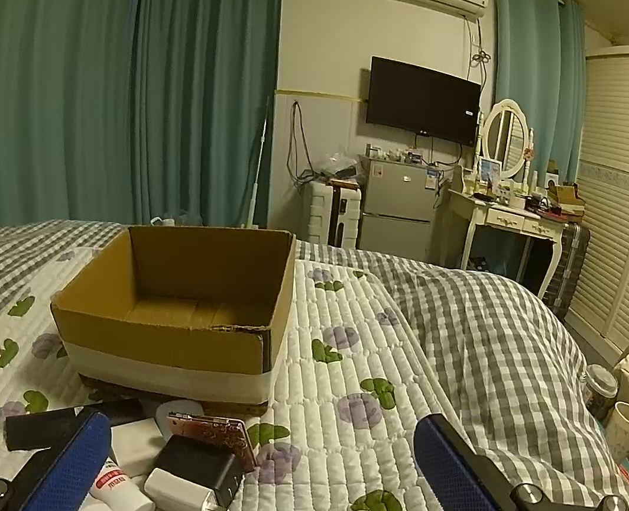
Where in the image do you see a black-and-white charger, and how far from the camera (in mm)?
(194, 478), 224 mm

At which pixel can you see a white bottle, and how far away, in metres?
(125, 495), 0.197 metres

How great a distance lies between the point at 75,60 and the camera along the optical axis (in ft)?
4.187

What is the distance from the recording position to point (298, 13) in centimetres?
190.3

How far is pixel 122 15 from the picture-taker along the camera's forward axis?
1.633 m

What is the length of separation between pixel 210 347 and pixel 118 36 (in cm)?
221.4

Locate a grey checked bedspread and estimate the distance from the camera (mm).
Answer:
(489,336), 348 mm

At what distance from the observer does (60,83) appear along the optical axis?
1198mm

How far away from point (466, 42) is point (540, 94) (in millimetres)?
594

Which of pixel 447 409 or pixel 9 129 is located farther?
pixel 9 129

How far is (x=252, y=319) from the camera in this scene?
0.445 meters

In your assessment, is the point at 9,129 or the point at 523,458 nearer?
the point at 523,458

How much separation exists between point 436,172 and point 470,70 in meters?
0.871

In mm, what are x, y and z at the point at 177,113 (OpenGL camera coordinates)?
(-830, 924, -2076)

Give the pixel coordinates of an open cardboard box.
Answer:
(170,351)

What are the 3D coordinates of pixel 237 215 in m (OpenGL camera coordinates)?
(-0.489, 0.262, -2.303)

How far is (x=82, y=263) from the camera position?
502mm

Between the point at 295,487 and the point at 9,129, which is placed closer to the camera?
the point at 295,487

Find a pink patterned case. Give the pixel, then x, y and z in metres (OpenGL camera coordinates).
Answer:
(220,434), at (-0.071, -0.139, -0.253)

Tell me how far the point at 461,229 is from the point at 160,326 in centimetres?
206.0

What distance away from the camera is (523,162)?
6.813 feet

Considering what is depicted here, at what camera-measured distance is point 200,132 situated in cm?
212.8

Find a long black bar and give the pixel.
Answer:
[52,428]
